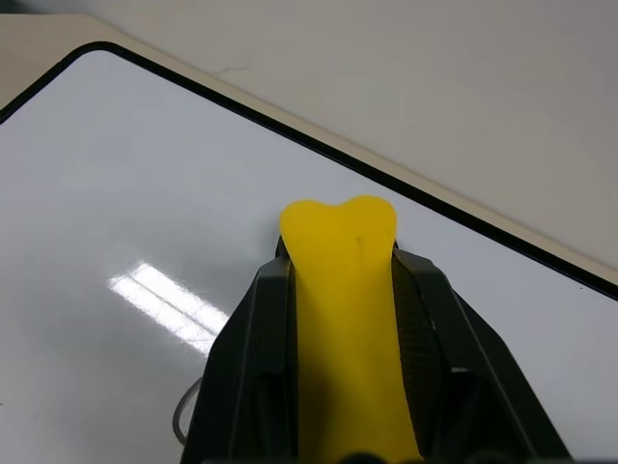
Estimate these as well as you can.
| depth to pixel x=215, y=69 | 14.5 cm |
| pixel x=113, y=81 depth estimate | 14.0 cm |
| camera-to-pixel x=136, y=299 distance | 11.2 cm |
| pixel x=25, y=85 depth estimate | 13.9 cm |
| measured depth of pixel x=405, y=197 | 12.2 cm |
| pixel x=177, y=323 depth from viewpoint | 11.0 cm |
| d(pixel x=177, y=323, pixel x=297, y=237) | 4.5 cm |
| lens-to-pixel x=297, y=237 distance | 9.7 cm |
